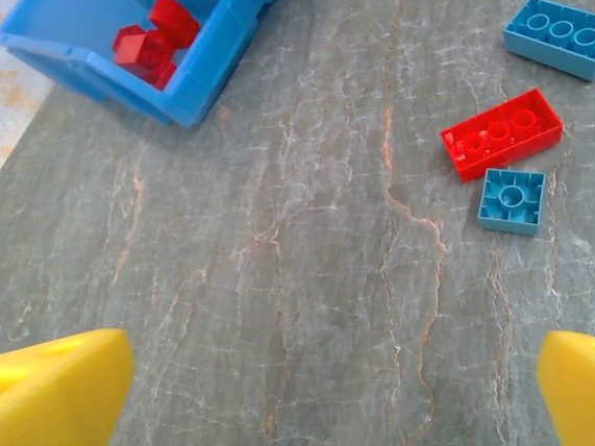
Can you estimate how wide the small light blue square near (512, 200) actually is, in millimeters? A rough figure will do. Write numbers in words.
Thirty-one millimetres.
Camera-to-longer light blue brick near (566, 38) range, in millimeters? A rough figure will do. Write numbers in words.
Two hundred fifty-six millimetres.
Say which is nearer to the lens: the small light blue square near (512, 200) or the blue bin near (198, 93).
The small light blue square.
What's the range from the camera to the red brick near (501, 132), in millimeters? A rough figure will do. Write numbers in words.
Two hundred fifty-five millimetres.
